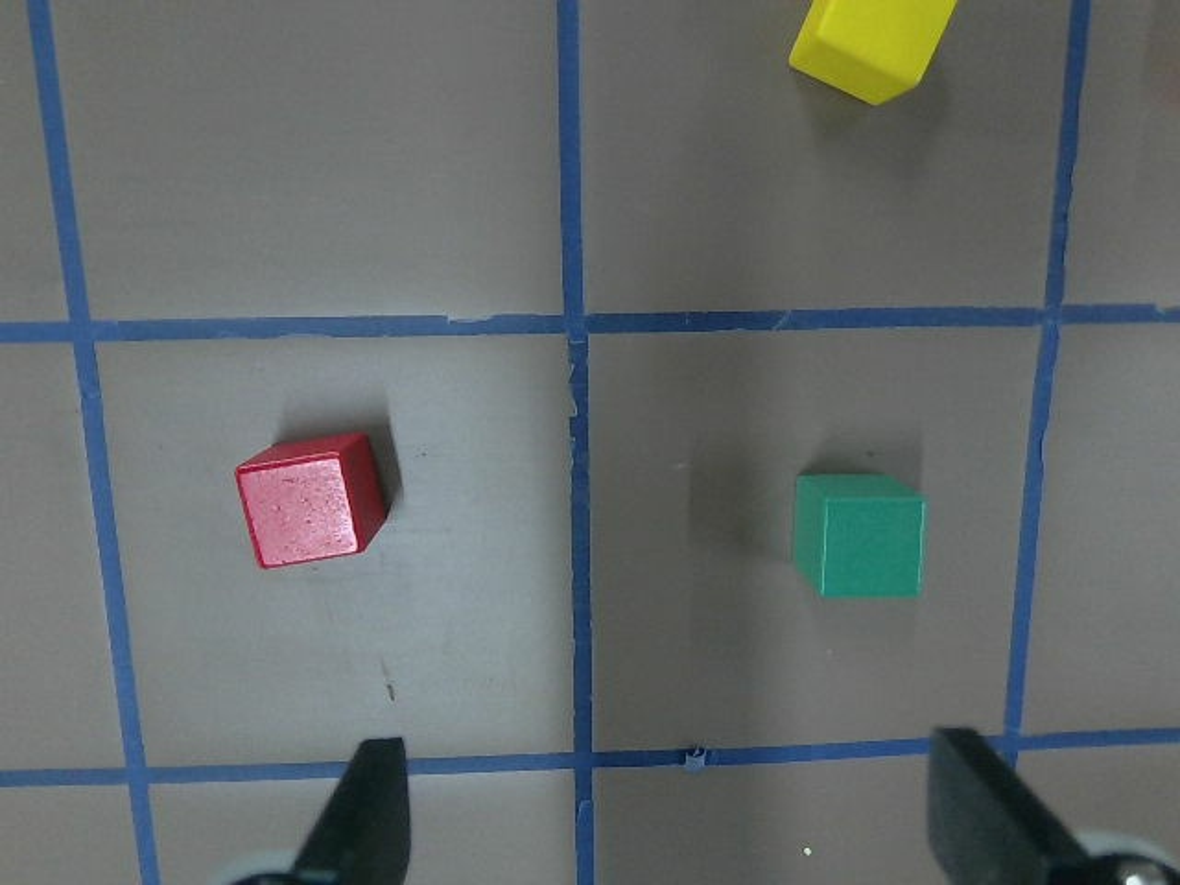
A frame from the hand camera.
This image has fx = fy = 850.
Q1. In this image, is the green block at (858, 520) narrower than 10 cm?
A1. yes

